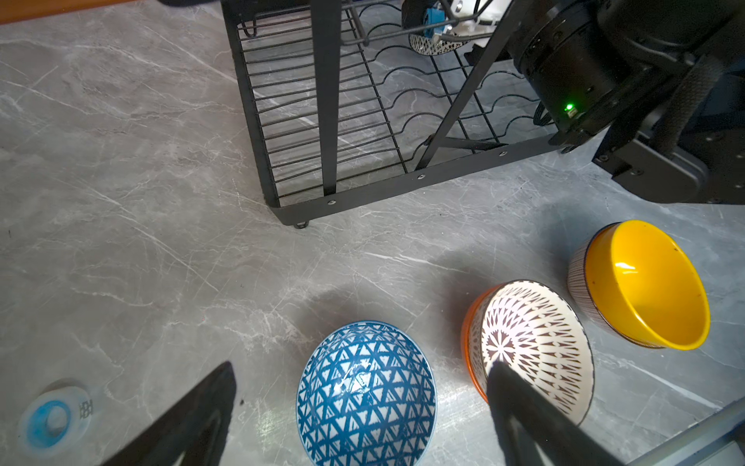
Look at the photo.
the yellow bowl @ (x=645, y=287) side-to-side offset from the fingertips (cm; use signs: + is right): +29.7
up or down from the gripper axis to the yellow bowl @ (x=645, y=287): down
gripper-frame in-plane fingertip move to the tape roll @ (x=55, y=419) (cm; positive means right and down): -28.0, +16.3
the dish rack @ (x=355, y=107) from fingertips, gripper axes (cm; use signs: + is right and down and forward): -1.2, -6.5, +31.5
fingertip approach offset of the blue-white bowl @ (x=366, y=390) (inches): 3.9
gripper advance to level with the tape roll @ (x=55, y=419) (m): 0.074
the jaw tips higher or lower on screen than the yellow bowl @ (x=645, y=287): lower
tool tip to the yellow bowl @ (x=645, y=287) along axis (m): 0.157
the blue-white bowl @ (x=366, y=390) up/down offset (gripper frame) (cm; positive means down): +16.1
